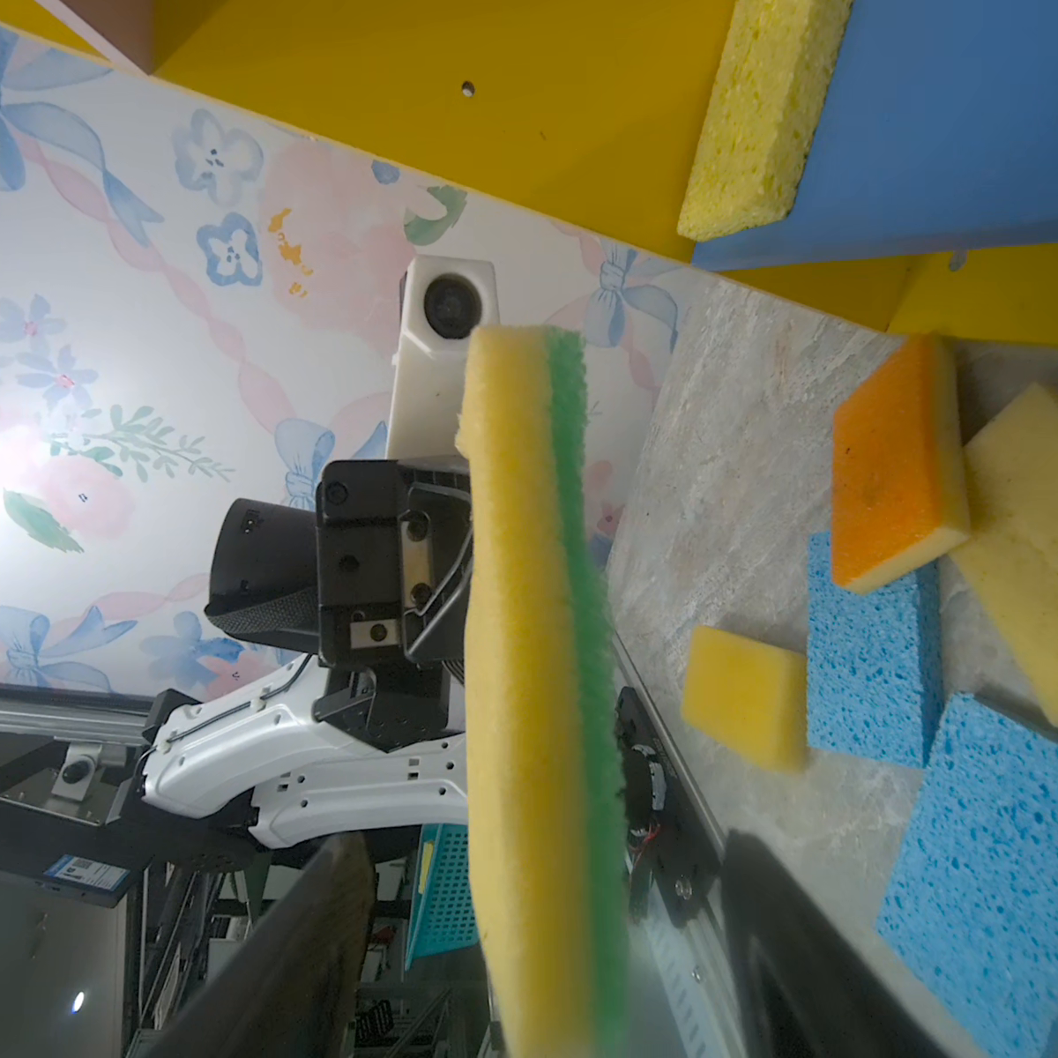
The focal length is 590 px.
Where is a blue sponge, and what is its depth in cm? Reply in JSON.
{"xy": [1030, 835], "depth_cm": 23.2}
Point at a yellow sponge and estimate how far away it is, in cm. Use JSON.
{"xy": [783, 34], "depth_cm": 22.8}
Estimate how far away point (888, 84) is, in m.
0.192
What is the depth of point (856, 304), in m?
0.338
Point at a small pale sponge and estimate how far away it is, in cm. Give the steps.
Location: (741, 699)
Endpoints: (735, 750), (762, 644)
Span in the image = √((762 − 735)² + (750 − 644)²) = 109 px
Actual span ≈ 6.9 cm
Distance from the camera = focal length × actual span / span in the image = 590 × 6.9 / 109 = 37.3 cm
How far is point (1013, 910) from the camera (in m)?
0.233
